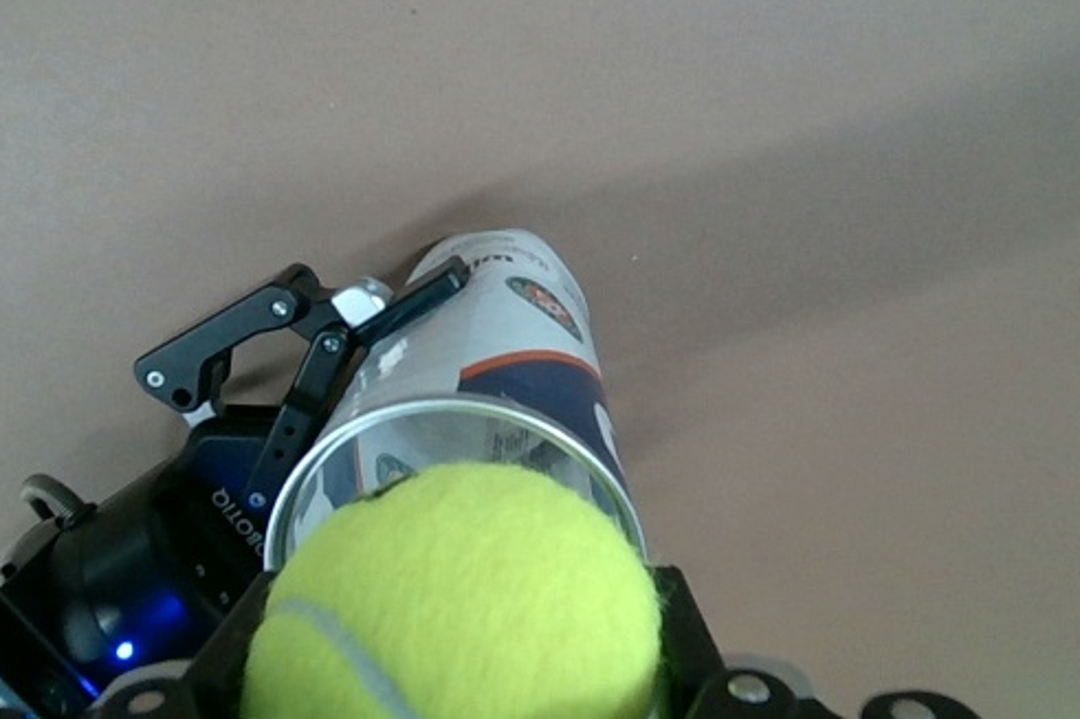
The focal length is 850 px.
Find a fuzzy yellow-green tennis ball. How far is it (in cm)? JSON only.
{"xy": [456, 651], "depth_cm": 10.8}
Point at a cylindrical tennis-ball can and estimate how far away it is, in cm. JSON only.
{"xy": [493, 377], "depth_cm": 17.6}
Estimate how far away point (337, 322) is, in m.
0.262
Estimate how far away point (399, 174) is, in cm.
35.3
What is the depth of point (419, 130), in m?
0.349
